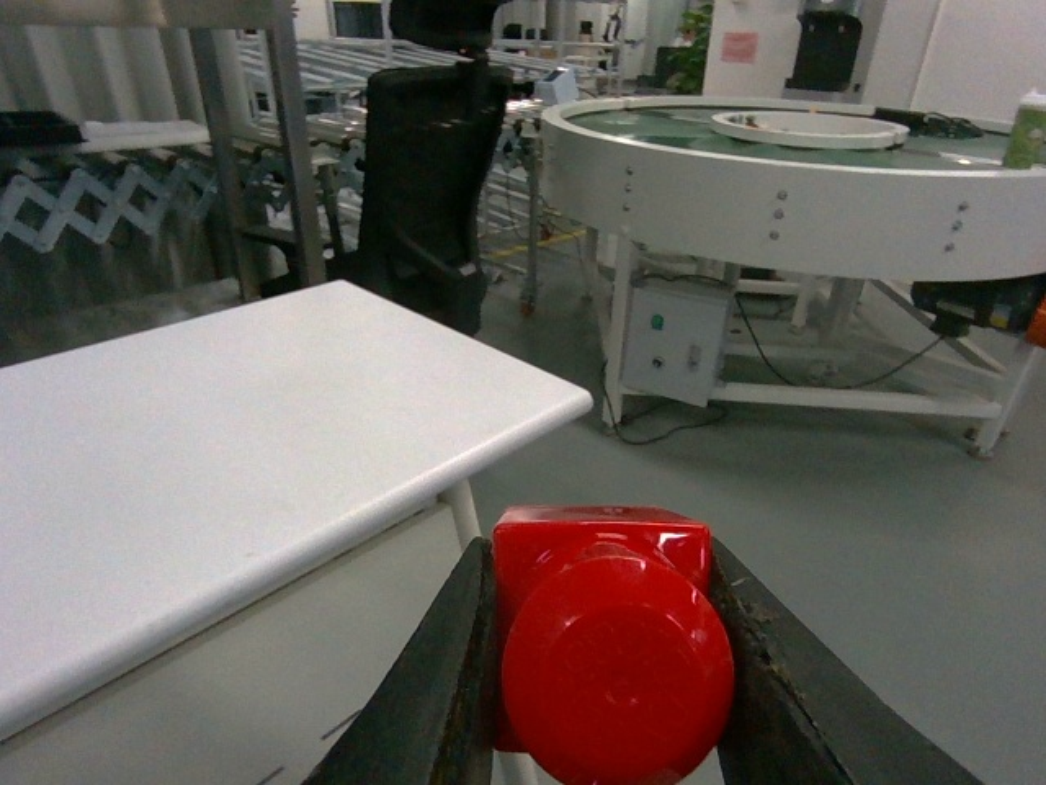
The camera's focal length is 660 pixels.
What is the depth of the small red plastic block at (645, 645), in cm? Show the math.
Physical size: about 2.6 cm
Endpoints: (500, 645), (728, 645)
Apparent size = 728 - 500 = 228 px
Distance from the camera = focal length * physical size / apparent size = 660 * 2.6 / 228 = 7.5 cm
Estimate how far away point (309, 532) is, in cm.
50.0
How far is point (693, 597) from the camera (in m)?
0.075
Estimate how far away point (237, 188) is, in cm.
152.1
